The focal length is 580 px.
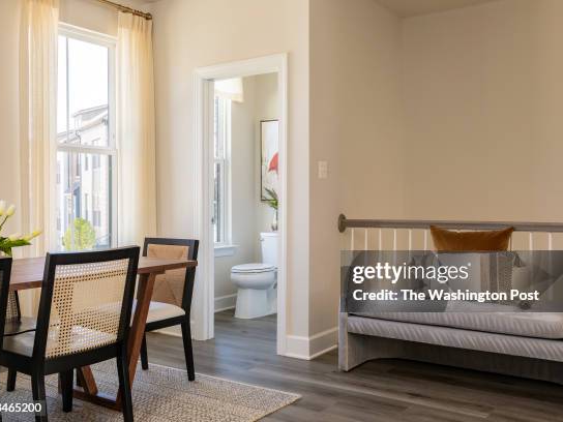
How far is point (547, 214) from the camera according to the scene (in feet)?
15.5

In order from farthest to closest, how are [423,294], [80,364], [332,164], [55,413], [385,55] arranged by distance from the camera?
[385,55] → [332,164] → [423,294] → [55,413] → [80,364]

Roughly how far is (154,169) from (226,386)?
2.17 m

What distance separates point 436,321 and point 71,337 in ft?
6.74

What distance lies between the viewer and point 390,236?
518 cm

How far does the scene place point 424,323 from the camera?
139 inches

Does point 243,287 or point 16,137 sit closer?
point 16,137

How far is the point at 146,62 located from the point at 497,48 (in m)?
2.97

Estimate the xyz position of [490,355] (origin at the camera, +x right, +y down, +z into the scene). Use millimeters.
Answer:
(1337, 926, 3745)

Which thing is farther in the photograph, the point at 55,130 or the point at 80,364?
the point at 55,130

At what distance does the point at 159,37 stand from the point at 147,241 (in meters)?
1.92

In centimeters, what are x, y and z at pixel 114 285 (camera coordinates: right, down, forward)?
(-76, 34, 265)

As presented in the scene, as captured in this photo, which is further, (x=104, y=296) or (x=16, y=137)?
(x=16, y=137)

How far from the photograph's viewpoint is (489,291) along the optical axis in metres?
3.57

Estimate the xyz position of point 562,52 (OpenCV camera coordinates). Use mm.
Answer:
(2233, -1262, 4641)

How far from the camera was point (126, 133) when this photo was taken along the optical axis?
4.81 meters

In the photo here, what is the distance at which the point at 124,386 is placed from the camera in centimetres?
275

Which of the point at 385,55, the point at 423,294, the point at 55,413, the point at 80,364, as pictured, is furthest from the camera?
the point at 385,55

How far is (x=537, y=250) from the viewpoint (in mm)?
4602

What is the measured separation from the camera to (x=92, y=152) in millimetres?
4626

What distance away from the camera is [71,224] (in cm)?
446

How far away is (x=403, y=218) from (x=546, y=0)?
2166 mm

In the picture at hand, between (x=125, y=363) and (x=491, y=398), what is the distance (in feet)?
6.60
